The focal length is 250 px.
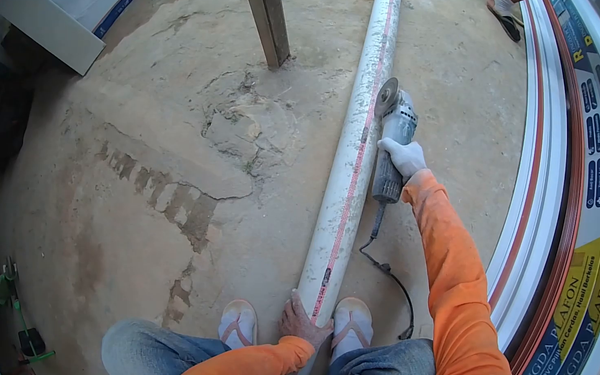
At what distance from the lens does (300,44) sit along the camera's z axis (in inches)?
27.47

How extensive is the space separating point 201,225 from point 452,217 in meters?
0.583

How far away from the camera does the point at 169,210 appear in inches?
25.38

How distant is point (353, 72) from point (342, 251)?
0.505m

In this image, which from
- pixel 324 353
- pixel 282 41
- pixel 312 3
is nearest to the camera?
pixel 324 353

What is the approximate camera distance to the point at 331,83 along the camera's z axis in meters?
0.661

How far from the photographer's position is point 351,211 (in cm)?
49.8

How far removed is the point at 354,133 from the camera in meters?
0.525

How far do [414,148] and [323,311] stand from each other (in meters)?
0.371

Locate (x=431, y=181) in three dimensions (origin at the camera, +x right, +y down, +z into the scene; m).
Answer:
(0.216, -0.014, 0.373)

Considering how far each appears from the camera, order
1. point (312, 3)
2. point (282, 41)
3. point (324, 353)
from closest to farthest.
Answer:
point (324, 353), point (282, 41), point (312, 3)

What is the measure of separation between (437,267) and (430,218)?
79mm

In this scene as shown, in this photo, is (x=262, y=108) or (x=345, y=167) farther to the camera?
(x=262, y=108)

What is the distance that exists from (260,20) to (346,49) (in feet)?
1.010

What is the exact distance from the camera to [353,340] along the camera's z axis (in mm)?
487

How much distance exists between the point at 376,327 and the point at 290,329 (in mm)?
229

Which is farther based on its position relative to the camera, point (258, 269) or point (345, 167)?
point (258, 269)

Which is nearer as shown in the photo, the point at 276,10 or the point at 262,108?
the point at 276,10

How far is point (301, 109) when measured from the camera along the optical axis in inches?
25.74

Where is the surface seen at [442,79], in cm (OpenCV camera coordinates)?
(43.4, -34.7, 63.7)

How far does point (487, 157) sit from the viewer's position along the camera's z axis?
58.0cm

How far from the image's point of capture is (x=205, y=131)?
25.69 inches

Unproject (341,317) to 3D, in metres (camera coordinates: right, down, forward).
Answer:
(0.097, 0.301, 0.521)
